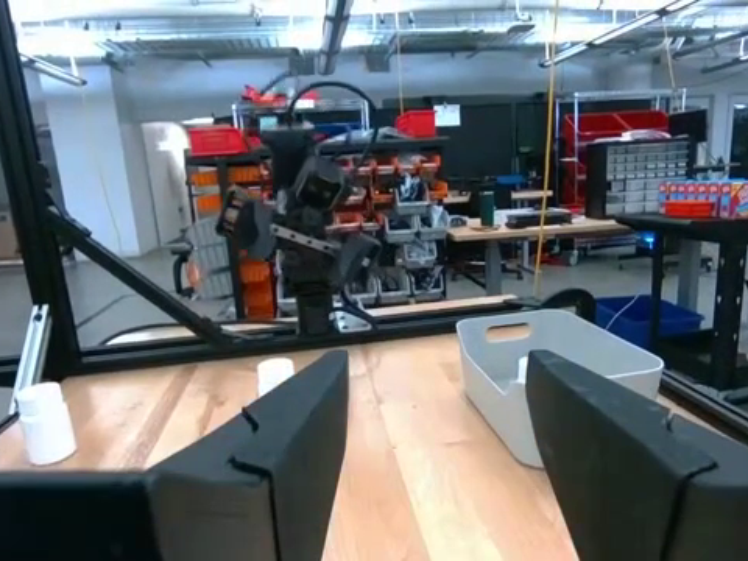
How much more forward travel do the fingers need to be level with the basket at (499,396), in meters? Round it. 0.31m
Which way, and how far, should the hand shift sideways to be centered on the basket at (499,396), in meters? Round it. 0.10m right
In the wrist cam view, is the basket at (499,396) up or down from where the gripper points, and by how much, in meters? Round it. 0.21m down
